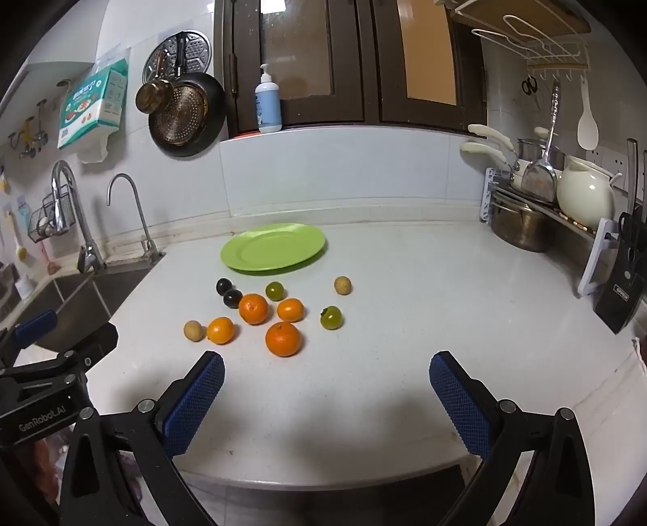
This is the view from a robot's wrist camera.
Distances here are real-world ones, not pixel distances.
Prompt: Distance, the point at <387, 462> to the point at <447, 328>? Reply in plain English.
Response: In the real scene, the point at <387, 462> and the point at <447, 328> are separated by 18.9 cm, point to point.

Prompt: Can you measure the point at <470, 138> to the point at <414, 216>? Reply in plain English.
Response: The distance separating the point at <470, 138> and the point at <414, 216> is roughly 28.8 cm.

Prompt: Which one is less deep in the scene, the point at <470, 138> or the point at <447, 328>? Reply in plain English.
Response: Looking at the point at <470, 138> and the point at <447, 328>, the camera sits closer to the point at <447, 328>.

